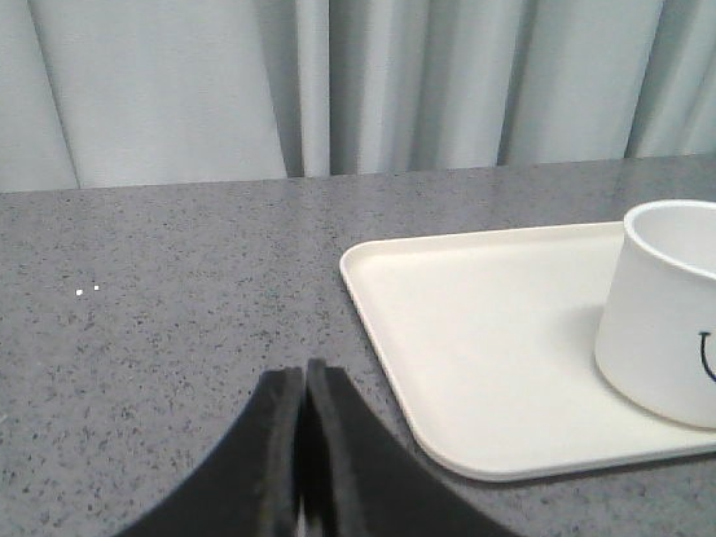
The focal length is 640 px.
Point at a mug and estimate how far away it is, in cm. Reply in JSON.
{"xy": [657, 330], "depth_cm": 30.3}
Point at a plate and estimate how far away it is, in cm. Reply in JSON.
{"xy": [481, 318], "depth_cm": 39.5}
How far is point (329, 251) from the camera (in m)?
0.468
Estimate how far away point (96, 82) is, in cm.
51.5
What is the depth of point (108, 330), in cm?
38.1
